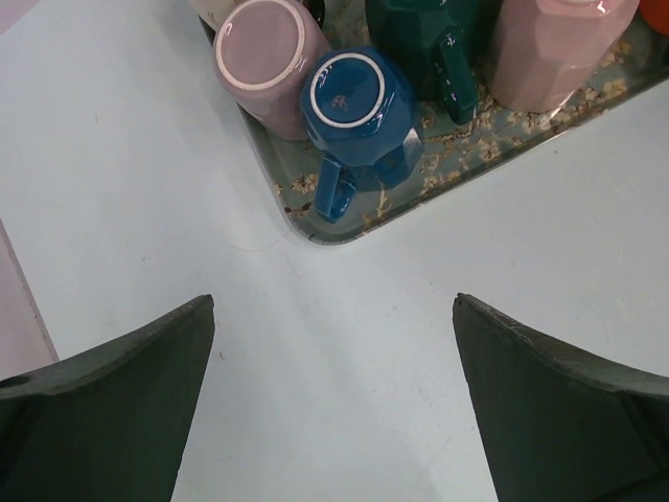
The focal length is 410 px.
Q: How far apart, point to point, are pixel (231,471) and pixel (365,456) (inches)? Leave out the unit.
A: 5.0
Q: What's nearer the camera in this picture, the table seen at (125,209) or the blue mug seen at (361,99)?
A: blue mug
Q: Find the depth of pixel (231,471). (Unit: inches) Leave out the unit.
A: 14.7
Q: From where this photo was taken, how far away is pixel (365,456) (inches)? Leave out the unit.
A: 13.6
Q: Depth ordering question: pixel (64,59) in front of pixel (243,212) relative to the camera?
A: no
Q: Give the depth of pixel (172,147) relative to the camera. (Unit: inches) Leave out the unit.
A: 16.2
